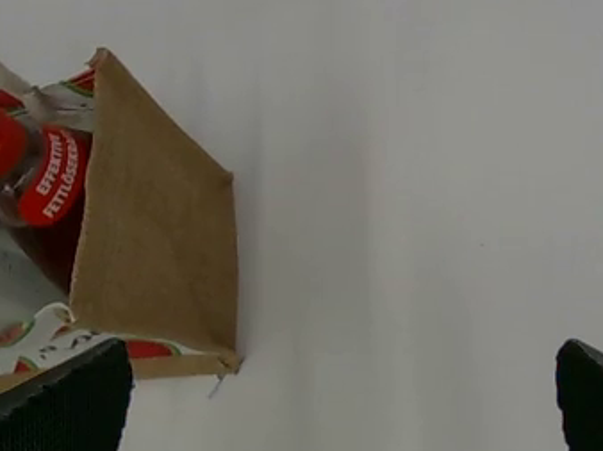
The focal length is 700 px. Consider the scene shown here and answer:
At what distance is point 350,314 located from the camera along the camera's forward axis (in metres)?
0.426

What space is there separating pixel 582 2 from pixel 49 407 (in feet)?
1.501

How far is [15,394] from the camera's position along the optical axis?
0.111 m

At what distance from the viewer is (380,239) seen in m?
0.439

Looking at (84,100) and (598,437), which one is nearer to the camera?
(598,437)

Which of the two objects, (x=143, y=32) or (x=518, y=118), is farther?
(x=143, y=32)

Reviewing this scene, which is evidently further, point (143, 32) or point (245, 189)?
point (143, 32)

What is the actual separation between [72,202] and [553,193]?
0.275m

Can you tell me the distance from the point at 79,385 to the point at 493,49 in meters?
0.412

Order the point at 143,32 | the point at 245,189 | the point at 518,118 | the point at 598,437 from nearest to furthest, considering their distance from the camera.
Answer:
the point at 598,437 < the point at 518,118 < the point at 245,189 < the point at 143,32

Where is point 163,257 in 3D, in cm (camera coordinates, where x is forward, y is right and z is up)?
(37.7, -7.3, -1.7)

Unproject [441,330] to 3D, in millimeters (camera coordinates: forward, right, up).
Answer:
(406, 83, -62)

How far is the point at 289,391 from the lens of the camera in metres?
0.420

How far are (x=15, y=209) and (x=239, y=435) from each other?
19.0 cm

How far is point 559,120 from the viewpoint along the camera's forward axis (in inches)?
17.15

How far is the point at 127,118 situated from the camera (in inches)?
14.10

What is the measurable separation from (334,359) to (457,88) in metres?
0.198

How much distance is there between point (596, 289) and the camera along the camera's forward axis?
39.0 centimetres

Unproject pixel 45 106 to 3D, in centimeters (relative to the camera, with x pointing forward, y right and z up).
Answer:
(36.3, -12.8, 6.0)

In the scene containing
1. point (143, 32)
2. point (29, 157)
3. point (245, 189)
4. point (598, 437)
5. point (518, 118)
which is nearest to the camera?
point (598, 437)

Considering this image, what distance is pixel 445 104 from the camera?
1.519 ft

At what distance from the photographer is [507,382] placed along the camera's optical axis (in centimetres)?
38.5

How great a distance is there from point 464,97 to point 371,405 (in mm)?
210
